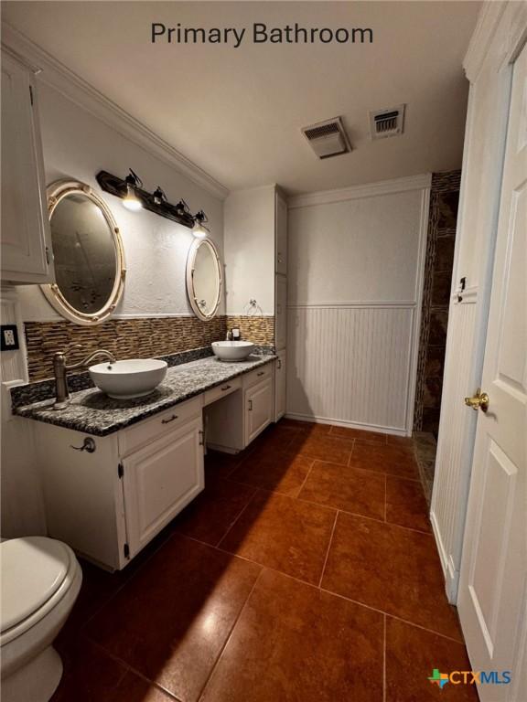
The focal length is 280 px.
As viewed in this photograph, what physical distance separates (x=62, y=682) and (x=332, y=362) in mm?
2680

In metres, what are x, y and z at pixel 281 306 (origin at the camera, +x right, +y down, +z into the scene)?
(0.19, -0.47, 2.96)

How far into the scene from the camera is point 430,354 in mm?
2629

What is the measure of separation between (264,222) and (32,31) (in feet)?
5.95

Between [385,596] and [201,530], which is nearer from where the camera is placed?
[385,596]

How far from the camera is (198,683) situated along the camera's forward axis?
0.95 meters

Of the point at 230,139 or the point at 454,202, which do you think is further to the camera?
the point at 454,202

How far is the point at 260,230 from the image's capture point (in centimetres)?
272

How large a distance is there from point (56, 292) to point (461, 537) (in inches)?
86.6

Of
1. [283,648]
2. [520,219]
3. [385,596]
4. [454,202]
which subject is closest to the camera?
[520,219]

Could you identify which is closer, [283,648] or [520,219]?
[520,219]

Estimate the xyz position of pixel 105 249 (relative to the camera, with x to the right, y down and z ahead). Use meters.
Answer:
(-0.97, -0.62, 1.71)

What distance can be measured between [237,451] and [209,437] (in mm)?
293

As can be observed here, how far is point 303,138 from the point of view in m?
1.92

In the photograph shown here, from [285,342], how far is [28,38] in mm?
2642

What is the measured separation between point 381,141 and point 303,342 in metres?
1.83

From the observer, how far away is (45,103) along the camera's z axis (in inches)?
54.2

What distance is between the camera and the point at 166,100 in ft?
5.14

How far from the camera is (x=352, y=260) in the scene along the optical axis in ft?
9.17

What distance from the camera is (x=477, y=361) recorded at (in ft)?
3.51

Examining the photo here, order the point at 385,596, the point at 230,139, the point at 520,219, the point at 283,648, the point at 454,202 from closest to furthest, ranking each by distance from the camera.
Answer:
the point at 520,219, the point at 283,648, the point at 385,596, the point at 230,139, the point at 454,202

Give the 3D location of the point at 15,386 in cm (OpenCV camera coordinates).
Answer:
(-113, 16, 127)

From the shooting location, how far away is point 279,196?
2730mm
